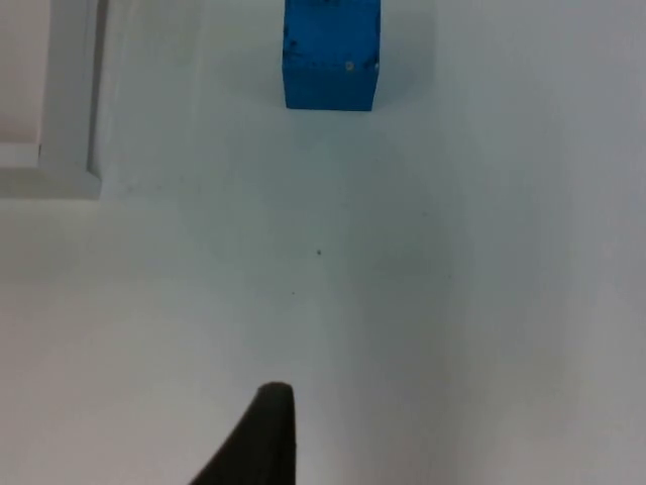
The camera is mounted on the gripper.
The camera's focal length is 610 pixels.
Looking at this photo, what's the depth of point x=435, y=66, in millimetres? 373
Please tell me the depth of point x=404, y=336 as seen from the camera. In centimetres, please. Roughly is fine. 34
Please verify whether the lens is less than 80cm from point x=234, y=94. yes
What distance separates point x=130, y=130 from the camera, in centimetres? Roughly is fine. 36
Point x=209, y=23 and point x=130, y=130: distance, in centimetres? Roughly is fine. 8
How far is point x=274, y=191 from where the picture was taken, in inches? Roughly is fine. 14
